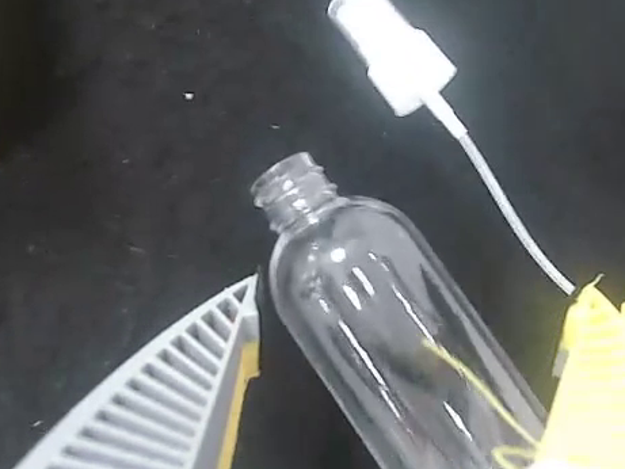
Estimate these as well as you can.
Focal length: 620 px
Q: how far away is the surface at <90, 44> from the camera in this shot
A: 7.4 inches
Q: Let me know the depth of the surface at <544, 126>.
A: 8.6 inches
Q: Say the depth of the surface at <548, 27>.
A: 9.2 inches
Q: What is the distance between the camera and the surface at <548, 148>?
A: 8.5 inches
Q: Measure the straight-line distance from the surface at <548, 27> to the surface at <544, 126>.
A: 1.8 inches
